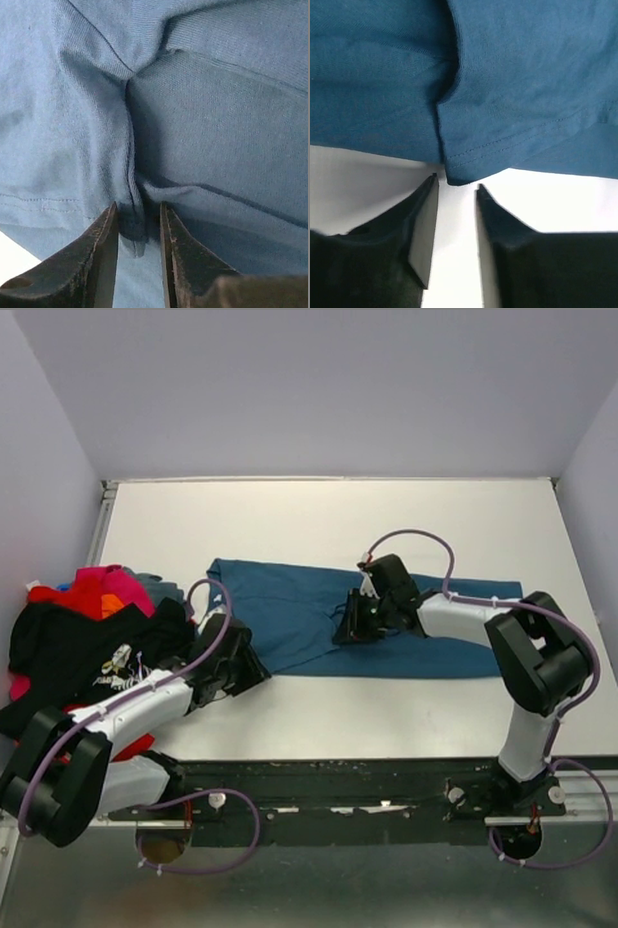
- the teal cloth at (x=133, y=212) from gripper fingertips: 0.3 centimeters
